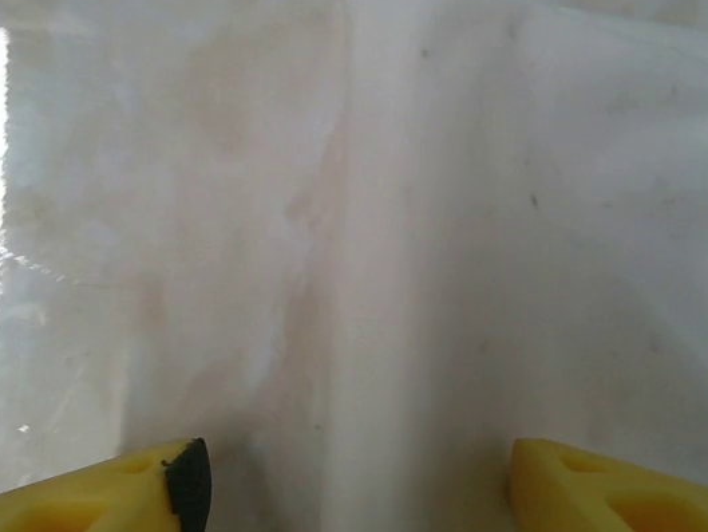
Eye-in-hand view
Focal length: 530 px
Operator: I want to know how far the white cloth located at x=529, y=235 is from the camera.
Robot: Approximately 11.5 centimeters
Operator: From where this photo was taken, how far away is the surface at x=126, y=521?
Robot: Approximately 6.5 centimeters
Operator: Is the surface at x=202, y=315 more remote from the camera than the surface at x=86, y=523? (Y/N)
Robot: Y
Operator: Going by depth from the camera, is the surface at x=175, y=351 the nearer one relative to the surface at x=695, y=62? (Y/N)
Robot: Y
Operator: Tell me how far into the scene the surface at x=333, y=426 sits, measured from the camera.
Robot: Approximately 10.5 centimeters
